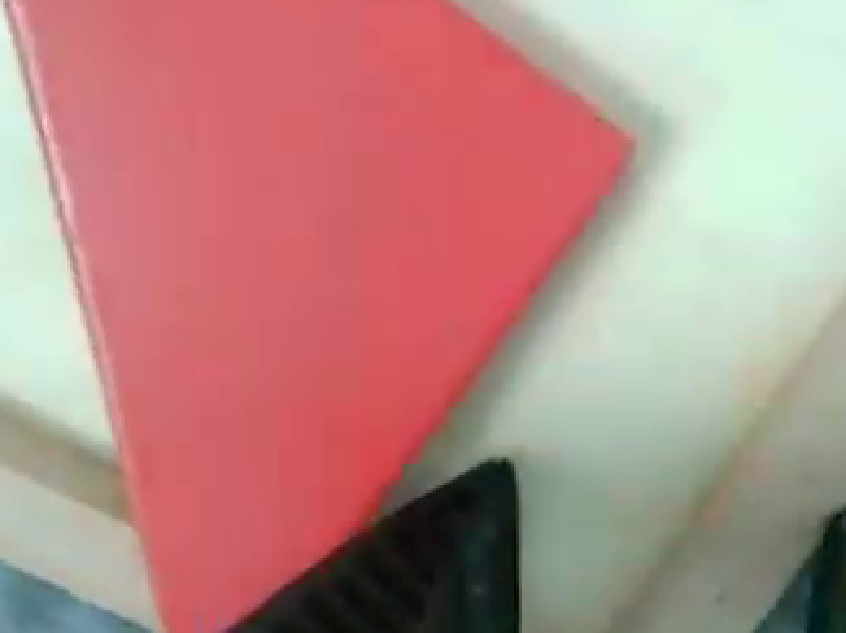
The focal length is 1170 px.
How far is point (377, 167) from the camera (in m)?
0.108
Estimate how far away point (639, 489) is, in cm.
12.4
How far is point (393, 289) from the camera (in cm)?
11.2
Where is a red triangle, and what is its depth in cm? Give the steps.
Position in the image: (323, 188)
Edge pixels: (53, 178), (523, 59)
Size in pixels = √((523 - 53)² + (178 - 59)²) = 485 px
Actual size ≈ 4.4 cm
Depth = focal length × actual size / size in pixels = 1170 × 4.4 / 485 = 10.6 cm
